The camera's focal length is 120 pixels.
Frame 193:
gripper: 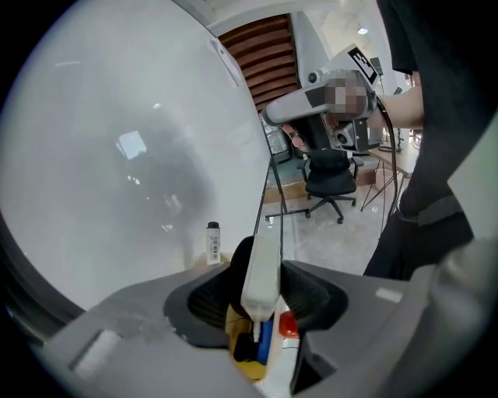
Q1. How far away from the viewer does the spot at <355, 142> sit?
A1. 126mm

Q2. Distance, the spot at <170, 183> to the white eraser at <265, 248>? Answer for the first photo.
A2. 144mm

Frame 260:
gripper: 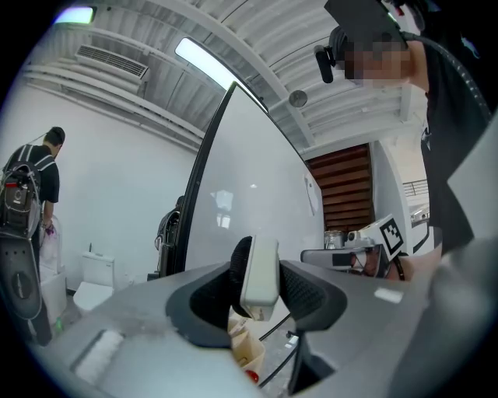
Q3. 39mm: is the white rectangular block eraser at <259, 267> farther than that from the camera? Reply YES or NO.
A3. YES

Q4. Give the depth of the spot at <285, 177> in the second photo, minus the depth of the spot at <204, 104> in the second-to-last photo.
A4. 268mm

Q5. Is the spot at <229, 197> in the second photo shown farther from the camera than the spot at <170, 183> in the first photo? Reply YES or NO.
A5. YES

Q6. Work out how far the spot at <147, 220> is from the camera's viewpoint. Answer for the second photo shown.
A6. 1209mm

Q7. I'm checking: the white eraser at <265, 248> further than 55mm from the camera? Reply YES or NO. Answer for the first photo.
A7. YES

